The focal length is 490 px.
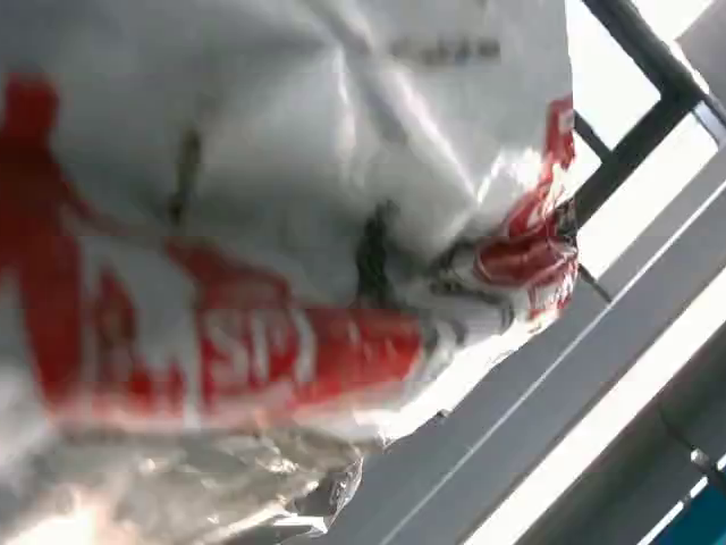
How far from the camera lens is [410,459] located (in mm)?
2991

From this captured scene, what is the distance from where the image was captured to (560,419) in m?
2.920

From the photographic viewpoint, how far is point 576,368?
2910 millimetres

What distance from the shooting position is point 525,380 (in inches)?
116.52

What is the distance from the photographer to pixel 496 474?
2.946 metres

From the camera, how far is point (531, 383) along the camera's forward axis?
9.694 feet

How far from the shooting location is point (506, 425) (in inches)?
115.99

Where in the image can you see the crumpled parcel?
(212, 227)
